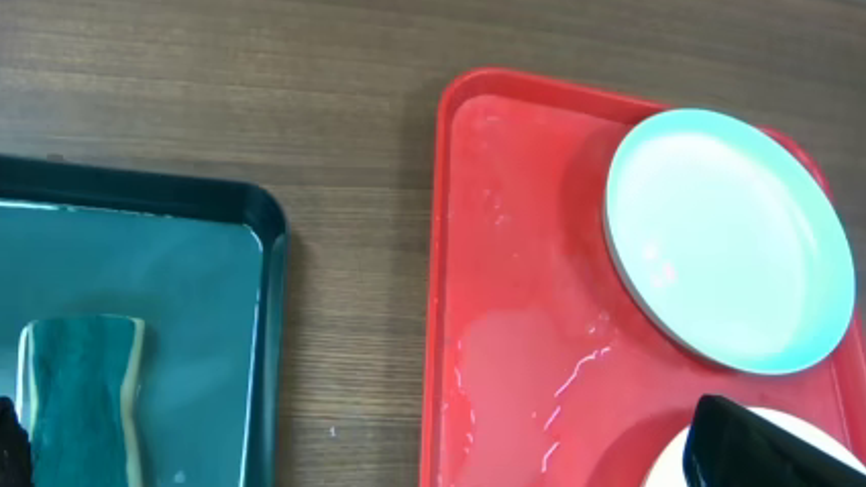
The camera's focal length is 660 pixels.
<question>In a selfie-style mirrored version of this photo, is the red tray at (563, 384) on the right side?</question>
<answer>No.</answer>
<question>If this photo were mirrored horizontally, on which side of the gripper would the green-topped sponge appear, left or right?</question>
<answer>Right.</answer>
